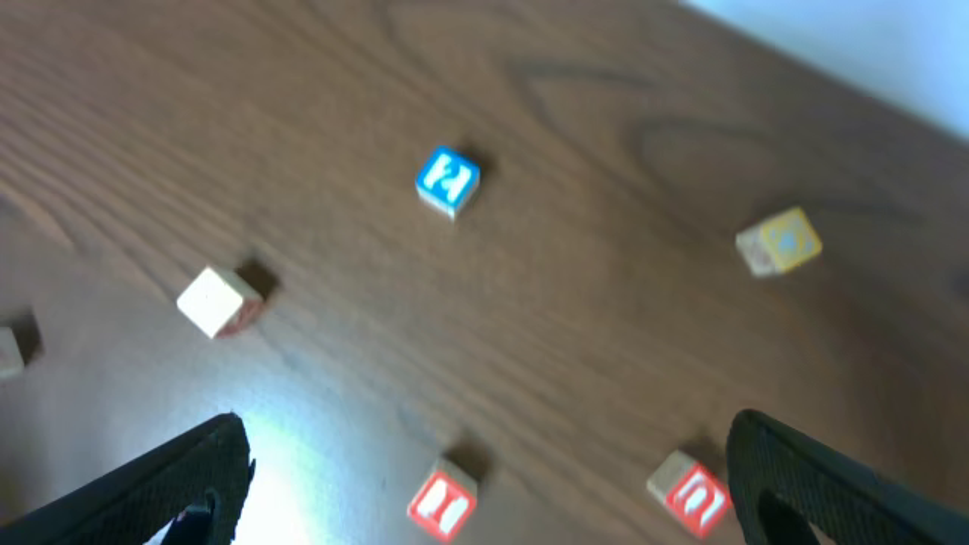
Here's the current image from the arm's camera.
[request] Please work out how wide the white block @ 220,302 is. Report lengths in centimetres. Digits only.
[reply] 3.9
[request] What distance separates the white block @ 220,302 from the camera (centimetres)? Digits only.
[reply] 28.9
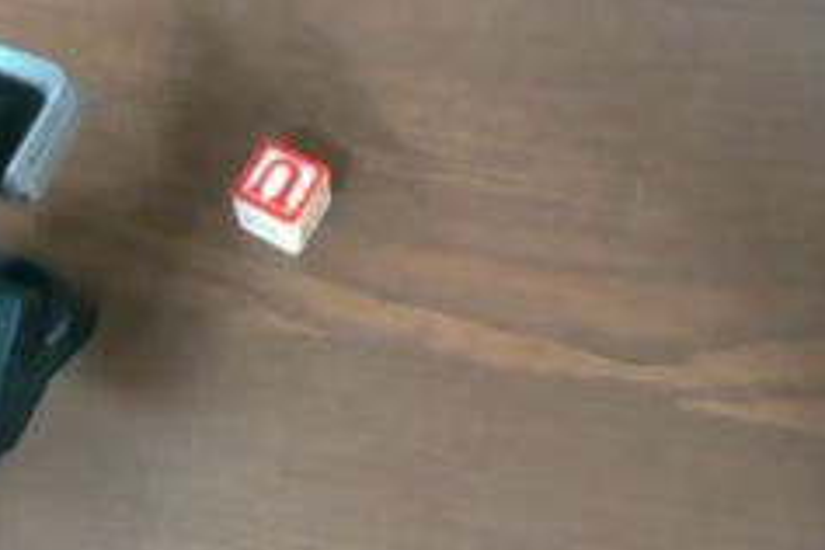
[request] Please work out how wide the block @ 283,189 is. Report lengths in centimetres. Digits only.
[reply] 3.7
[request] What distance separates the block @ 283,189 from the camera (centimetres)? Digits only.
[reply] 45.7
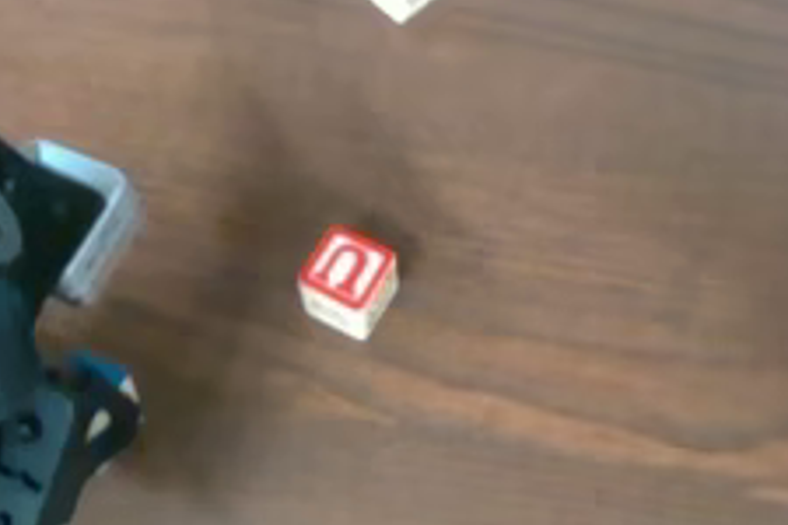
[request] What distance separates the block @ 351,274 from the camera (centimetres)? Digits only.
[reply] 45.7
